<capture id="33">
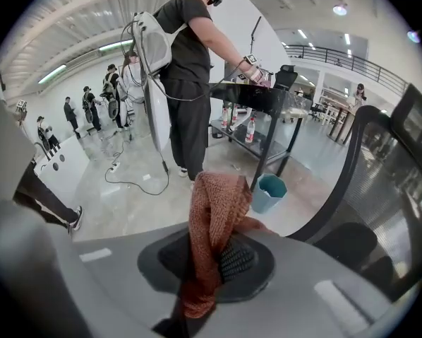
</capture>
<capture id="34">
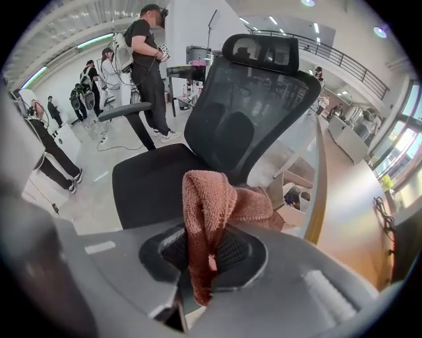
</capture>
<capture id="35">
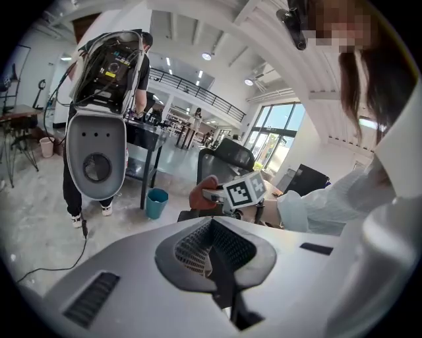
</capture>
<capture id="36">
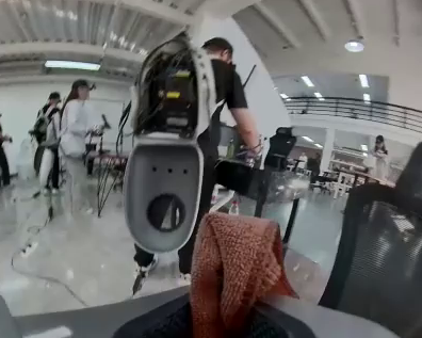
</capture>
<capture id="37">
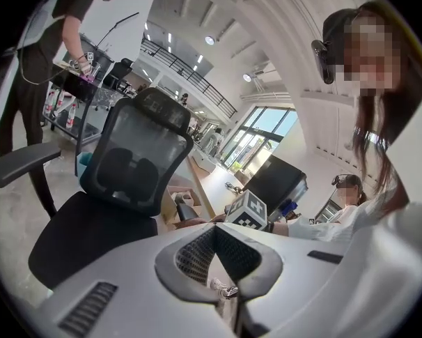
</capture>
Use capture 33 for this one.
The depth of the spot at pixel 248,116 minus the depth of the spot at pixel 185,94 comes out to 57.8 cm.
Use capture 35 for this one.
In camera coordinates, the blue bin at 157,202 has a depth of 90.1 cm.
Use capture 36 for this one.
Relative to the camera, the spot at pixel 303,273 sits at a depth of 94.7 cm.
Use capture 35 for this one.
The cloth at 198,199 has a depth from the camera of 34.0 cm.
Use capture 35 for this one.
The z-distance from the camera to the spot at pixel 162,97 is 513.0 cm.
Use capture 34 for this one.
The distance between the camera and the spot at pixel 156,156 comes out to 52.5 cm.
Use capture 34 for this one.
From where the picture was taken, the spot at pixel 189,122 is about 57.3 cm away.
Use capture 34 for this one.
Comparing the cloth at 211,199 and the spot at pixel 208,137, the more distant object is the spot at pixel 208,137.
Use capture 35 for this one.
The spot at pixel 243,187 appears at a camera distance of 21.7 cm.
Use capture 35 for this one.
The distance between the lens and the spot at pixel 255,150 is 540.4 cm.
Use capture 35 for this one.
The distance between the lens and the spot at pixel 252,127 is 602.5 cm.
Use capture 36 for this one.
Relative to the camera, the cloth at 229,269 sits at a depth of 6.9 cm.
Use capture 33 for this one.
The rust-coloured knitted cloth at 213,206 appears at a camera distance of 8.3 cm.
